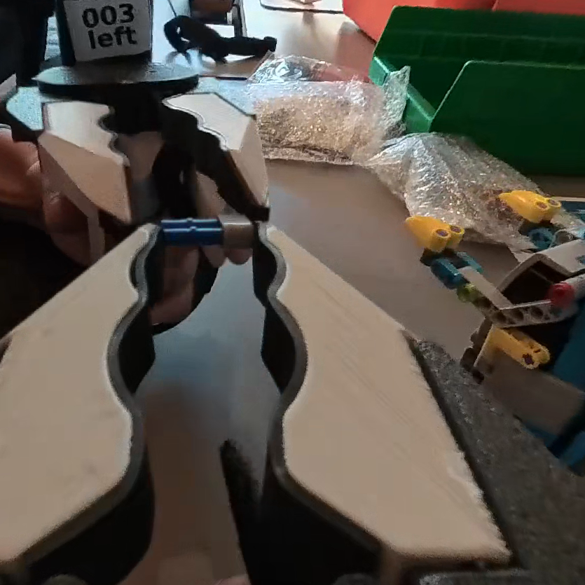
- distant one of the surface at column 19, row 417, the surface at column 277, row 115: surface at column 277, row 115
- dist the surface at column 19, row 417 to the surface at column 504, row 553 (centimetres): 6.4
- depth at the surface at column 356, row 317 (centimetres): 10.3
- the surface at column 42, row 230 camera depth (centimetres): 35.3
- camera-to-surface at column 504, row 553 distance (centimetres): 6.8
